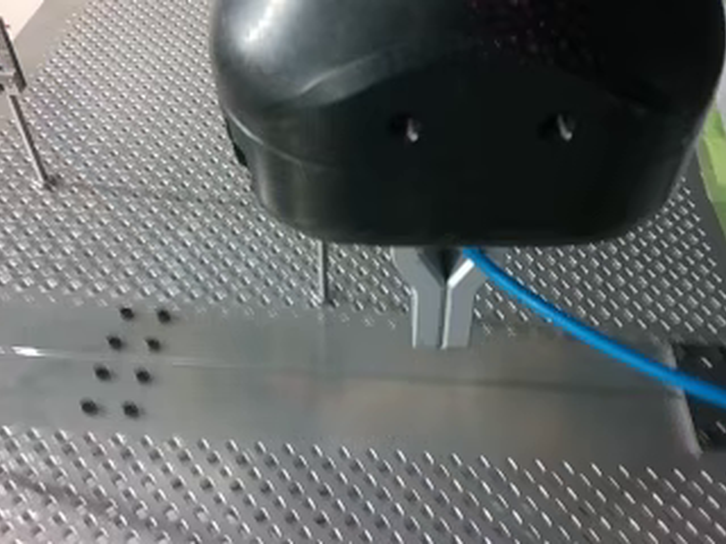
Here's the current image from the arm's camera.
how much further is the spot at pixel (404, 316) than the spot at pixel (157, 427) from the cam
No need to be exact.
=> 78 millimetres
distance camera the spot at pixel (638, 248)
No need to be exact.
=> 645 millimetres
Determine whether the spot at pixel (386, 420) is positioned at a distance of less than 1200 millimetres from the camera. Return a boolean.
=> True
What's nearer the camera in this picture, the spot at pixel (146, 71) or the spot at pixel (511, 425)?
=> The spot at pixel (511, 425)
